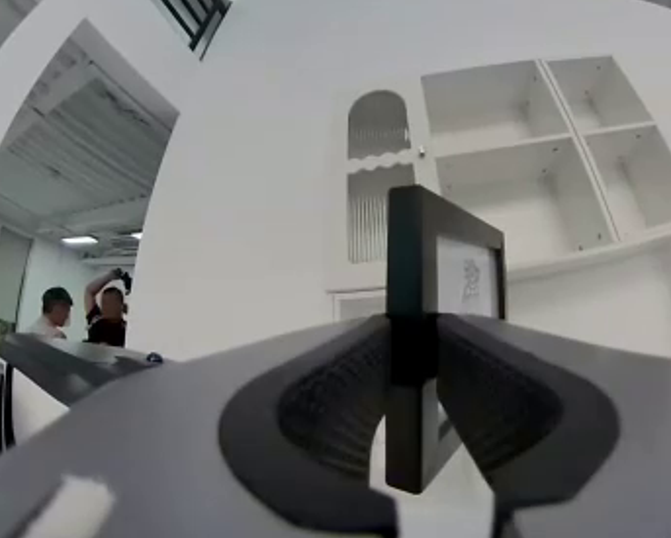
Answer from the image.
How far from the camera would you say the point at (210, 349) is?
Around 1.156 meters.
How far from the camera would you say the point at (376, 286) is?
Around 0.677 meters.
How far from the camera would you say the point at (370, 280) is?
Around 0.684 meters.
How far from the camera would you say the point at (398, 290) is?
Around 0.116 meters.
How far from the camera would you say the point at (349, 380) is?
Around 0.099 meters.
How far from the camera would you say the point at (597, 325) is?
Around 0.659 meters.
What is the true 3D distance from the point at (349, 380) to the point at (398, 290)?
Estimated: 0.038 meters.
